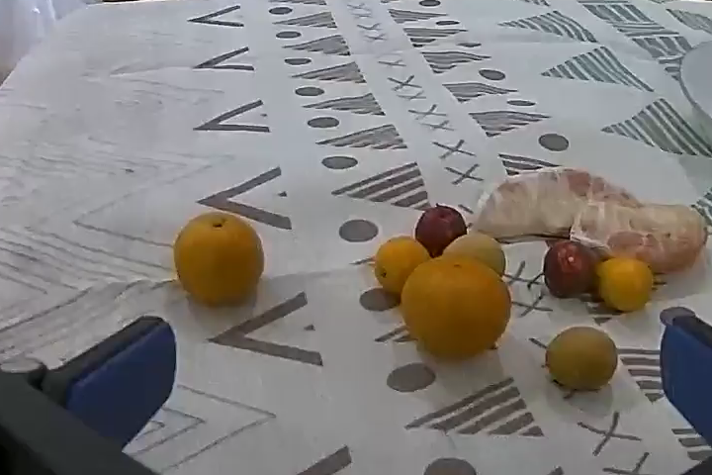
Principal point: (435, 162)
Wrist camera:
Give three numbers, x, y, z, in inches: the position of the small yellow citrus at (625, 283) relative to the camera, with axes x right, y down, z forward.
(3.5, 2.3, 12.1)
